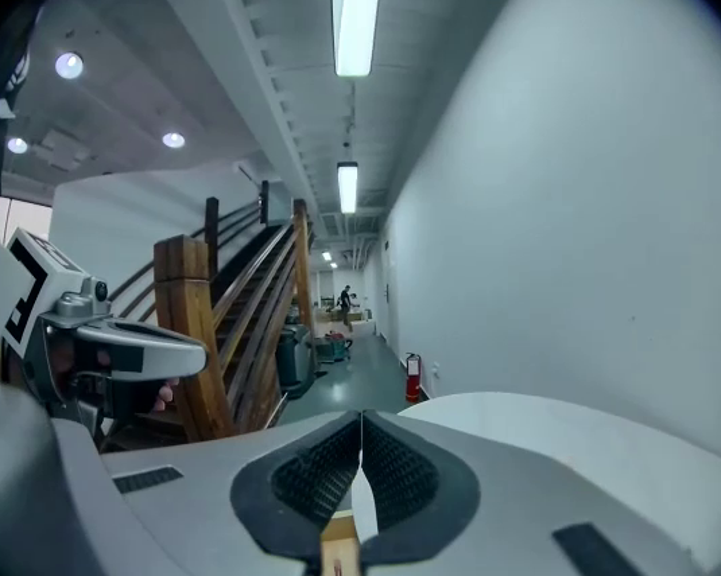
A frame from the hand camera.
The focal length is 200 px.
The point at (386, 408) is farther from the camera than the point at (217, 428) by 1.09m.
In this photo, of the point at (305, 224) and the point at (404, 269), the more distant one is the point at (305, 224).
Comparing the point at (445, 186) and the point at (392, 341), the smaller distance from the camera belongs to the point at (445, 186).
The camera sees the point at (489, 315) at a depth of 0.87m.
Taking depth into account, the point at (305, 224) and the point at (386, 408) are 2.53m apart.
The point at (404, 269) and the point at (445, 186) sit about 1.26m from each other.
